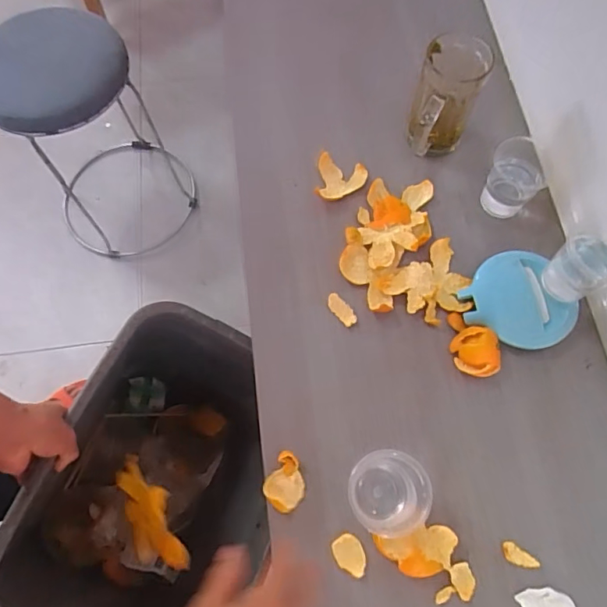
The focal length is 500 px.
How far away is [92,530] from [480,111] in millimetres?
924

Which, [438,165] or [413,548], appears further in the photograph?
[438,165]

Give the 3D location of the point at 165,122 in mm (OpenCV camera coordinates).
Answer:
(-426, -555, 1540)

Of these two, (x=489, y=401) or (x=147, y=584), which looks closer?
(x=489, y=401)

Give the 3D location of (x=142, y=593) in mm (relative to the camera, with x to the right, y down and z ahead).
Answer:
(-265, 477, 824)

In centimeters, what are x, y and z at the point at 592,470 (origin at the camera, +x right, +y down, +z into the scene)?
(31.2, 18.0, 54.0)

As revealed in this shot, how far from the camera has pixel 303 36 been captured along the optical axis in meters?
1.078

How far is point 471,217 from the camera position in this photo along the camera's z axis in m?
0.658

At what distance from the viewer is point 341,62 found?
110.0cm

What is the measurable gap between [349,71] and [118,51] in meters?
0.482

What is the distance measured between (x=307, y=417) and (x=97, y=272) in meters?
0.893

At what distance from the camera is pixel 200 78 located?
4.660ft

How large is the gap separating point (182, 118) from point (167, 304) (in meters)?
1.036

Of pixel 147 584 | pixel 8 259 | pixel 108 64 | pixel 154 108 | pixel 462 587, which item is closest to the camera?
pixel 462 587

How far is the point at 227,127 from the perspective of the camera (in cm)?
141.7

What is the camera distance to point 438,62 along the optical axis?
578 millimetres

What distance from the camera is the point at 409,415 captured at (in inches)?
21.73

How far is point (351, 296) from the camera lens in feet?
1.976

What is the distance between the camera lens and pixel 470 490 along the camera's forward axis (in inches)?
20.97

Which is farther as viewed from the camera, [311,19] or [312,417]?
[311,19]

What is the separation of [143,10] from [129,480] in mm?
1479

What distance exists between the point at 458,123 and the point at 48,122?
0.710 meters

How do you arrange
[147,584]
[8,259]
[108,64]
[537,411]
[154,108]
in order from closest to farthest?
1. [537,411]
2. [147,584]
3. [108,64]
4. [8,259]
5. [154,108]
